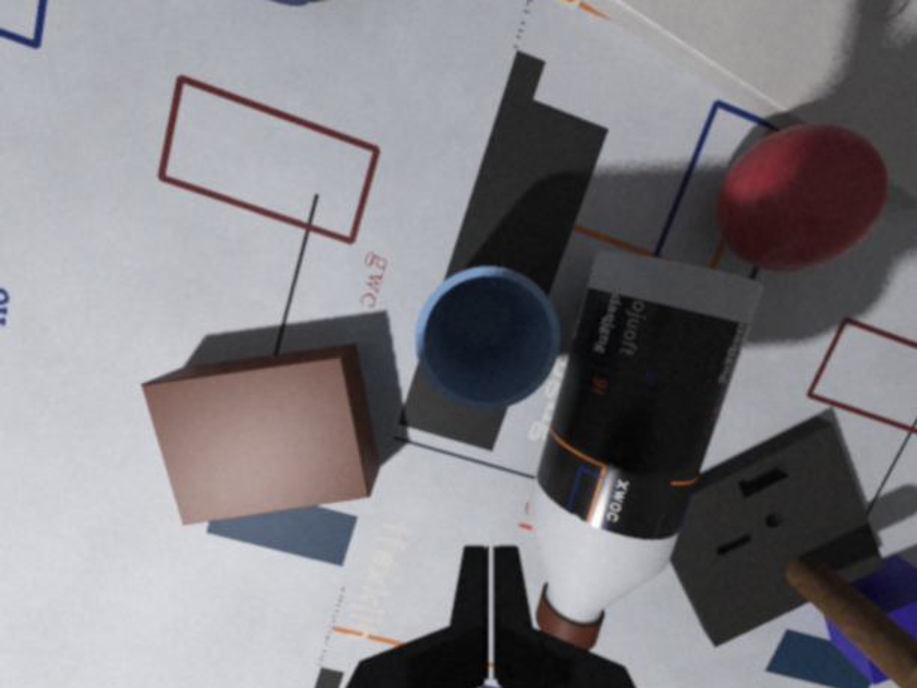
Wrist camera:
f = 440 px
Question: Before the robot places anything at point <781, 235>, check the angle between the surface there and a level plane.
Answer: 51 deg

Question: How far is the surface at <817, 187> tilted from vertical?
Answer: 67 deg

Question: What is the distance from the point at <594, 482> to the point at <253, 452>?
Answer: 14.1cm

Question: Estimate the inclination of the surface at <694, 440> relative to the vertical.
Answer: 66 deg

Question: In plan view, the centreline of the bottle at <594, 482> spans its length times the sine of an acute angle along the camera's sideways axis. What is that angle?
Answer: 17 deg

